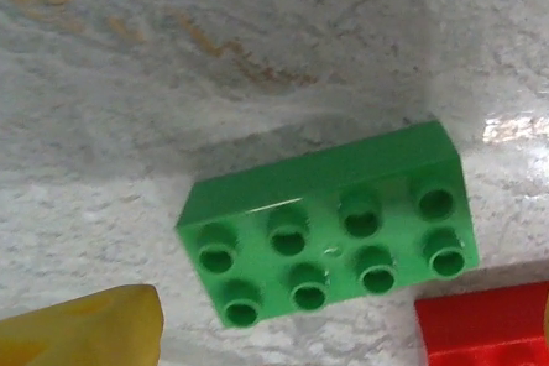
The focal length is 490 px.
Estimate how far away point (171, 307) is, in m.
0.138
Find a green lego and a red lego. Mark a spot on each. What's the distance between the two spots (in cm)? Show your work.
Green lego: at (329, 239), depth ≈ 11.0 cm
Red lego: at (500, 362), depth ≈ 12.8 cm
Offset in the image plane ≈ 5.8 cm
Depth offset = 12.8 - 11.0 = 1.8 cm
Straight-line distance = √(offset in the image plane² + depth offset²) = √(5.8² + 1.8²) = 6.1 cm
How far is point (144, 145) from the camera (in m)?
0.117
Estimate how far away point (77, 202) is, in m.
0.122
